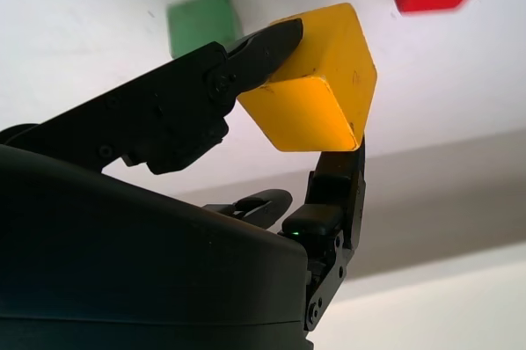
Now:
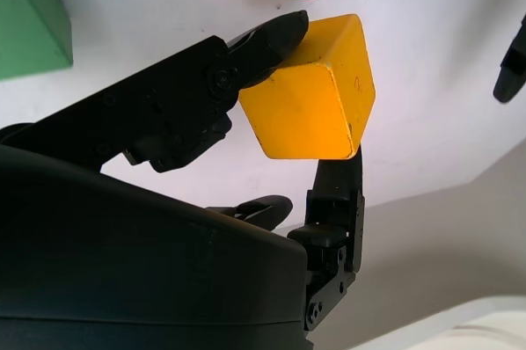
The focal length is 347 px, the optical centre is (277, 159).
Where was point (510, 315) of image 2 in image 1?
out of view
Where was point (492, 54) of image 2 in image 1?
out of view
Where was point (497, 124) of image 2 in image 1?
out of view
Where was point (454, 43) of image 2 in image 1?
out of view
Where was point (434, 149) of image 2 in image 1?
out of view
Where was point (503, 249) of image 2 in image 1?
out of view
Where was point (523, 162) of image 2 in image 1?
out of view
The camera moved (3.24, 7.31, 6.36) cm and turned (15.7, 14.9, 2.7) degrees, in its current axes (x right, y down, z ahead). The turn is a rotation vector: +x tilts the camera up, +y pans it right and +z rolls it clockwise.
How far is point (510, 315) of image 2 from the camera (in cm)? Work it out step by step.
In image 1: out of view, so can't triangulate
Depth ~ 62.7 cm
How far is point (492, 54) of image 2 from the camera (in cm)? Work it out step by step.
In image 1: out of view, so can't triangulate
Depth ~ 42.1 cm
